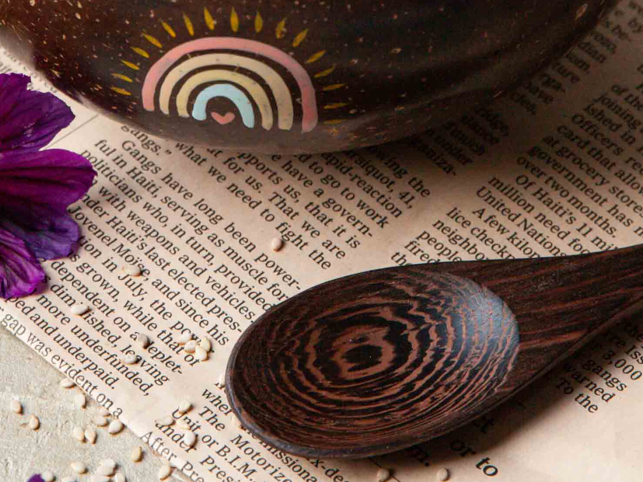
Which of the spot at x=583, y=137 and the coconut bowl at x=255, y=25 is the camera farther from? Looks like the spot at x=583, y=137.
What's the spatial distance between the spoon bowl at x=376, y=361 and the wooden spoon at x=564, y=303 in cm? No need to be exact. Approximately 3 centimetres.
20 centimetres — is the wooden spoon at x=564, y=303 closer than that to the camera? No
What is the true 3D distance from the coconut bowl at x=255, y=25 to the spot at x=583, y=137 in cm? No need to be exact. Straight line: 9 centimetres.
Work out how far the spoon bowl at x=376, y=361 is from the camera's viewpoint. Use cm. No need to be exact. Estimated at 44 centimetres.
Depth reading at the spot at x=160, y=167 in cm? No need to be exact. Around 48 centimetres.
Depth estimate for the spot at x=367, y=208, please. Use cm. No need to be exact. Depth: 47 centimetres.
Where along the depth axis is the spot at x=326, y=219, counting from the camera in cm? No need to be exact. Depth: 47 centimetres.
